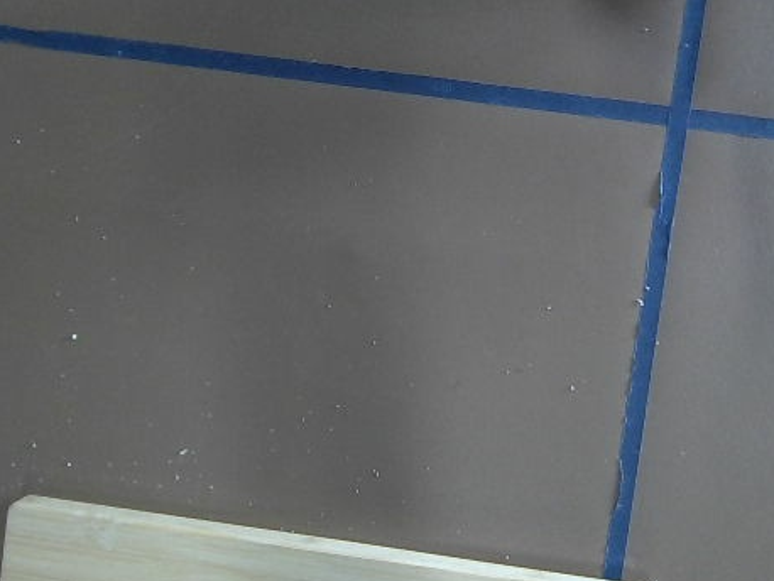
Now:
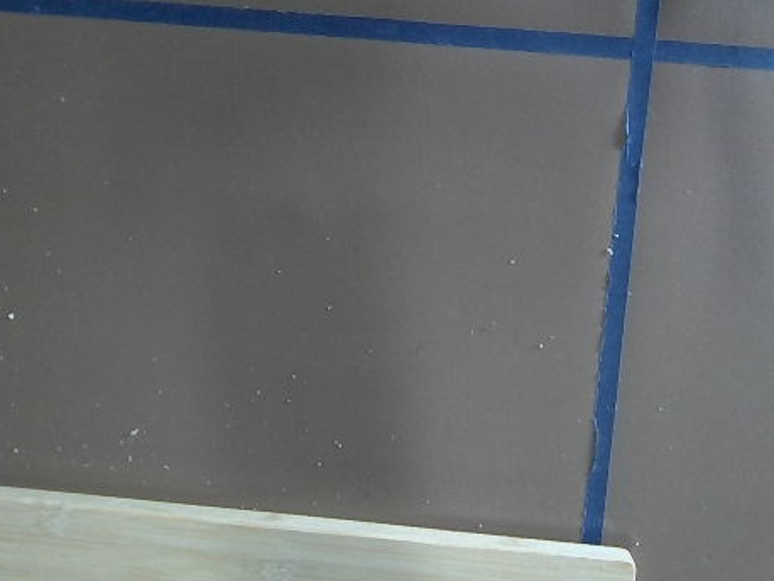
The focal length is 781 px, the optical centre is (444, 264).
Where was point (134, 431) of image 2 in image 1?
[183, 451]
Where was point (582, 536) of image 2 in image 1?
[604, 572]
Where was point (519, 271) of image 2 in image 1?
[555, 316]
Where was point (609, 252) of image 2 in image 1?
[639, 303]
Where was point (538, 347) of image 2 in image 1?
[569, 389]
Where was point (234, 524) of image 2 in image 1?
[274, 545]
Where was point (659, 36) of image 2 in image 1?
[694, 105]
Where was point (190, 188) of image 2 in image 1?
[250, 224]
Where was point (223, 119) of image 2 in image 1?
[286, 162]
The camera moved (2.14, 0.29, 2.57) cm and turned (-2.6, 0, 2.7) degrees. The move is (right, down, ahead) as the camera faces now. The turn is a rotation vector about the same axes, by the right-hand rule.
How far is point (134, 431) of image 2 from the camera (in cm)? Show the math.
In image 1: (183, 451)
Lens distortion: small
Corrected for the turn = (183, 451) rotated by (2.6, 0, -2.7) degrees = (194, 426)
Disparity in x = 194 - 134 = 60 px
Pixels from centre = 194 - 444 = -250 px
Depth = (focal length · move right - pixels from centre · move ahead) / disparity = (781 · 2.14 - (-250) · 2.57) / 60 = (1671.34 - (-642.5)) / 60 = 2313.84 / 60 = 38.6 cm
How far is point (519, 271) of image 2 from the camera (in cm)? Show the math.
In image 1: (555, 316)
Lens distortion: small
Corrected for the turn = (555, 316) rotated by (2.6, 0, -2.7) degrees = (556, 275)
Disparity in x = 556 - 519 = 37 px
Pixels from centre = 556 - 444 = 112 px
Depth = (focal length · move right - pixels from centre · move ahead) / disparity = (781 · 2.14 - 112 · 2.57) / 37 = (1671.34 - 287.84) / 37 = 1383.5 / 37 = 37.4 cm
